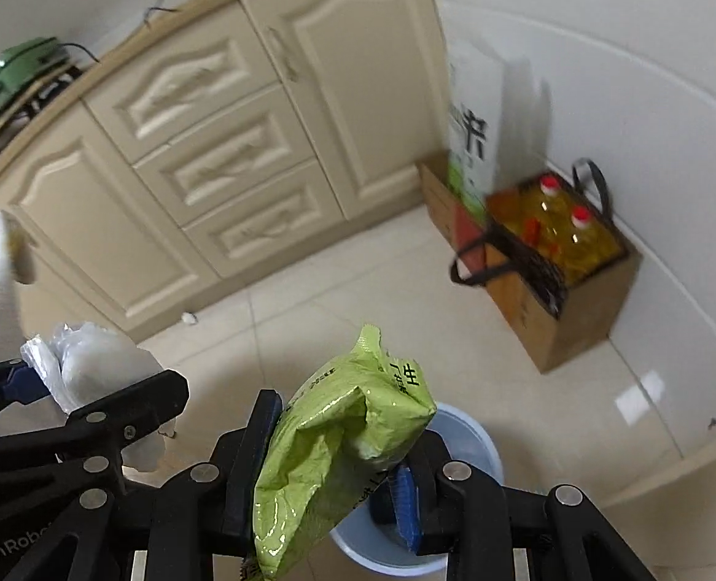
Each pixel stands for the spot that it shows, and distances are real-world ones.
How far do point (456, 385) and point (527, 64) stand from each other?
0.64 metres

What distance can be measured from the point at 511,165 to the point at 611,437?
566 mm

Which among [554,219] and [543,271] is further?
[554,219]

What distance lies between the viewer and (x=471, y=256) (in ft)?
2.41

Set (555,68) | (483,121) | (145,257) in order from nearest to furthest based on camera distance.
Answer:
(555,68), (483,121), (145,257)

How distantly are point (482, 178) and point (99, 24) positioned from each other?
1.27 meters

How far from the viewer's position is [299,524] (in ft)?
0.22

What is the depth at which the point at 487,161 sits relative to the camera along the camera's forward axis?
2.128ft

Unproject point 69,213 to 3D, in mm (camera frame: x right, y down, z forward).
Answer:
(-709, -199, 723)

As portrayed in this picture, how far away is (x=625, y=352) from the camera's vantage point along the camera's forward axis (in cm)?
65.2

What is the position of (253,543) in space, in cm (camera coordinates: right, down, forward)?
(-2.1, 5.3, 6.5)

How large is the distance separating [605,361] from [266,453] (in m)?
0.83

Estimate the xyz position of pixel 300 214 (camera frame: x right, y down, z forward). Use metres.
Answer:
(-0.152, -0.205, 0.997)

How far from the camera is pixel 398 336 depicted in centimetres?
88.2

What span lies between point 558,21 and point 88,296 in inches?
50.59

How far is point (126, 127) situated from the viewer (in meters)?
0.66

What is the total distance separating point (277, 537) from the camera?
0.07m

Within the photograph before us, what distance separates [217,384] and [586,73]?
3.467 feet

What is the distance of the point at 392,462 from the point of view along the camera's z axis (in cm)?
8.4

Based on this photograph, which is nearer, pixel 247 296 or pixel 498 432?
pixel 498 432

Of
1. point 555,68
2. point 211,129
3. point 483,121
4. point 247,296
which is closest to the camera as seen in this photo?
point 555,68

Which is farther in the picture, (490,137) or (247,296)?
(247,296)

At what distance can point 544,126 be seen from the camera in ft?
1.95
